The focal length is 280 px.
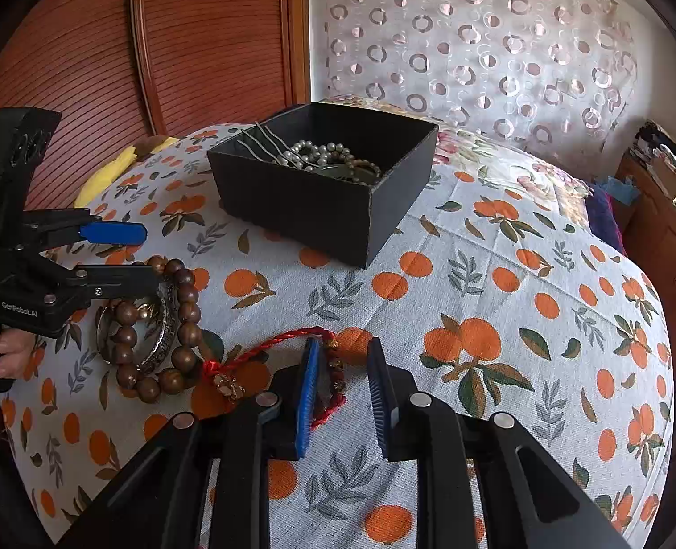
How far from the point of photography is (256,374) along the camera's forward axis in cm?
12.1

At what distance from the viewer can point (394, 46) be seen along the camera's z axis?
1406 millimetres

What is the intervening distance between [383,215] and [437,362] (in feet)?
0.27

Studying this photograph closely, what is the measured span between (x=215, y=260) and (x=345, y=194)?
0.10m

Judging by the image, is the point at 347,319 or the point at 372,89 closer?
the point at 347,319

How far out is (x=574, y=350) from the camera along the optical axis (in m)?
0.12

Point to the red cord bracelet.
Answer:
[272,362]

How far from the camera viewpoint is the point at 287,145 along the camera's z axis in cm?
22.4

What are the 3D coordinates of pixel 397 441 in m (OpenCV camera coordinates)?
(0.016, 0.047, 0.066)

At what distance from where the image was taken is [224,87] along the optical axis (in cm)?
80.6

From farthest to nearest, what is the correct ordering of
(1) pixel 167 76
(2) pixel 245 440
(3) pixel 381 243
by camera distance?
1. (1) pixel 167 76
2. (3) pixel 381 243
3. (2) pixel 245 440

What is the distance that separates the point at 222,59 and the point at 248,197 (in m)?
1.00

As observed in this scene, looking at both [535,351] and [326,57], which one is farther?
[326,57]

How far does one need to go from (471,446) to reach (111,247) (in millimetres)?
288

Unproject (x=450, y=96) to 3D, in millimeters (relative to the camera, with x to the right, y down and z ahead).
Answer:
(776, -1245, 1505)

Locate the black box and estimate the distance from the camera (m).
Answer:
[317,202], 0.140 m

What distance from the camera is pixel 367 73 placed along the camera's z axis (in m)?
1.66

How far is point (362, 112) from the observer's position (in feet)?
0.69

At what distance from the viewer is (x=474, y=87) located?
1.36 metres
